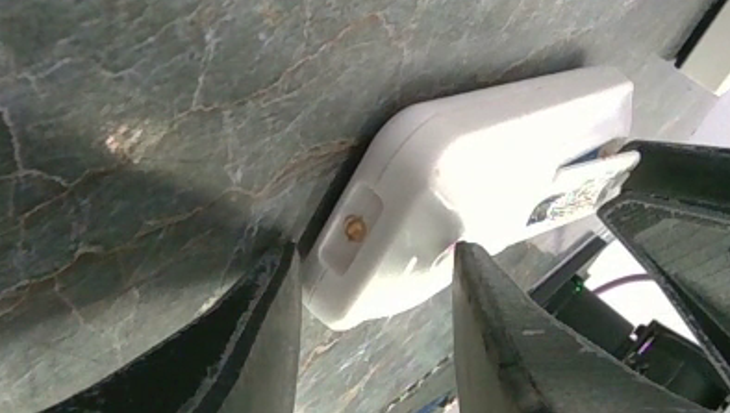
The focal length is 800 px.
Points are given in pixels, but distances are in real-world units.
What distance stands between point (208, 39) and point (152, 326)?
0.188 feet

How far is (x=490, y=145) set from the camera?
15.3 centimetres

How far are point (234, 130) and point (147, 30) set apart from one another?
0.029 meters

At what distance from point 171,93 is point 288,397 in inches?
2.20

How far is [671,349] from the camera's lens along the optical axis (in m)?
0.560

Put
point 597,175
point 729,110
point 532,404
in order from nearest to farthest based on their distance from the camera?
point 532,404 → point 597,175 → point 729,110

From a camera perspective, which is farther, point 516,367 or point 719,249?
point 719,249

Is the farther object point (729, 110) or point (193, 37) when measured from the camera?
point (729, 110)

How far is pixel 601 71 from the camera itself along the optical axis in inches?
8.55

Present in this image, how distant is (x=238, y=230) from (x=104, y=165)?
4.1 centimetres

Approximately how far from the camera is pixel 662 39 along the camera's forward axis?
0.309 metres

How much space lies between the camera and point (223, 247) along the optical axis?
0.429 feet

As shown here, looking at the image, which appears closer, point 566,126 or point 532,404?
point 532,404

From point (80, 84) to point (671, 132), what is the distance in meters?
0.551

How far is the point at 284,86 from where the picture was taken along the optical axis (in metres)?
0.111

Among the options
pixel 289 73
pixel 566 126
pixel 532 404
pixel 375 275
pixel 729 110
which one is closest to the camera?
pixel 532 404

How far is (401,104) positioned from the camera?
14.8 cm

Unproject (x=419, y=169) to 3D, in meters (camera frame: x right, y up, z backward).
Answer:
(0.010, 0.007, -0.139)

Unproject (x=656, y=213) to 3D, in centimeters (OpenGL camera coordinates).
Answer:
(8.0, -0.2, -21.8)

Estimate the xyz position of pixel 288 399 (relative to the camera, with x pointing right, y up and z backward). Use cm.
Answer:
(-1.2, -3.0, -12.7)

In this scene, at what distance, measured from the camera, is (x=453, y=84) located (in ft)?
0.532

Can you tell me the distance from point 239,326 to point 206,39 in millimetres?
35

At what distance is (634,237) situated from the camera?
0.226 m
